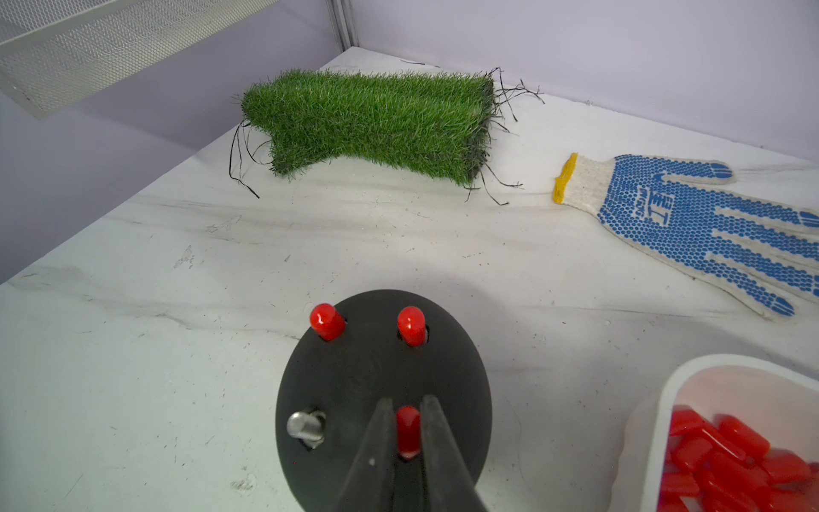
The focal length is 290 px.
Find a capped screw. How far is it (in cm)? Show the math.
Position in the image: (326, 321)
Opposite edges: (314, 307), (338, 335)
Apparent size = sqrt((338 - 314)**2 + (335 - 307)**2) = 37 px
Real size ~ 1.6 cm
Depth = focal length * real size / apparent size = 290 * 1.6 / 37 = 12.5 cm
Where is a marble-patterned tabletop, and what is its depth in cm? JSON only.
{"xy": [177, 354], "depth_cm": 26.7}
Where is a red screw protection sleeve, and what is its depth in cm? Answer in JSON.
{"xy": [408, 430], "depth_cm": 9.3}
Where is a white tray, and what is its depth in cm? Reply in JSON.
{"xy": [664, 399], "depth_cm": 14.7}
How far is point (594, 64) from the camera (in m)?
0.384
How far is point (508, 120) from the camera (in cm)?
39.1
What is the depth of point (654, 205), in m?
0.282
